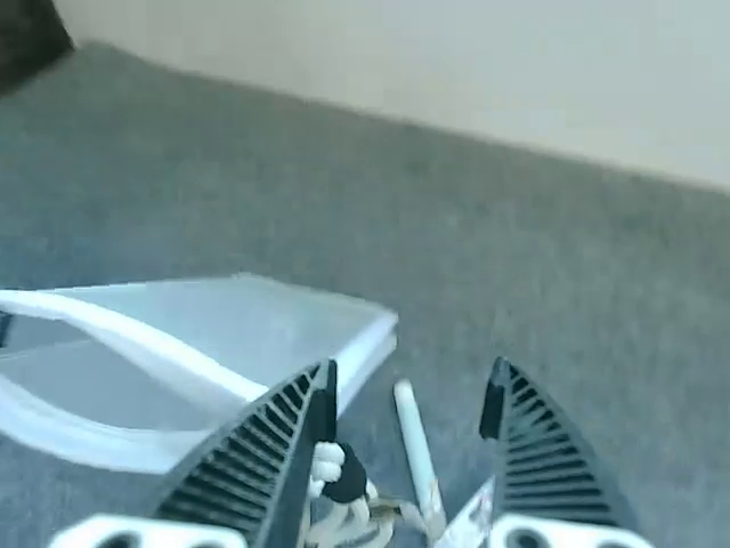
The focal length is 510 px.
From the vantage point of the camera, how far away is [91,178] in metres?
0.479

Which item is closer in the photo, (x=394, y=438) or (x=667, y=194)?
(x=394, y=438)

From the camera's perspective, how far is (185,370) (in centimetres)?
15.1

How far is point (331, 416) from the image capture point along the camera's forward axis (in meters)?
0.124

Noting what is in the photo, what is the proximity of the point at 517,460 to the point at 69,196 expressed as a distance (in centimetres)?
49.2

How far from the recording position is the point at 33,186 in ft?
1.574

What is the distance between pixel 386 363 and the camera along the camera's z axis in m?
0.332

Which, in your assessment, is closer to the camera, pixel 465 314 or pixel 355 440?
pixel 355 440

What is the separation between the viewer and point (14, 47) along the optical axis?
58.8cm

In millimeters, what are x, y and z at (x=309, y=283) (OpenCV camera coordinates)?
(-51, 7, 380)

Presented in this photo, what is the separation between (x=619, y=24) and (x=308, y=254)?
0.274 metres

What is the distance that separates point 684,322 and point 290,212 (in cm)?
30.0

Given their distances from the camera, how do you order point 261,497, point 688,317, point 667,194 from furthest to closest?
point 667,194
point 688,317
point 261,497

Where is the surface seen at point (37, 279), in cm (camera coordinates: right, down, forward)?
(-26.7, 0.4, 40.4)

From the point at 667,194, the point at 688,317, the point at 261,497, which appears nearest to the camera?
the point at 261,497

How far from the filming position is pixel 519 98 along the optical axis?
0.429 meters

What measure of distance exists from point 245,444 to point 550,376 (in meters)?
0.260

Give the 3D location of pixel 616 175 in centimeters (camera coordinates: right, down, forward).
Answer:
(19.7, -8.2, 42.9)

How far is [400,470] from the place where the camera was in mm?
289

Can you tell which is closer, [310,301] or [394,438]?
[394,438]

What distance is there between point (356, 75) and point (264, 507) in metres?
0.460

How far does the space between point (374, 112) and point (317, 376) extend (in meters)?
0.428

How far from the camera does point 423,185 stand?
0.439 m
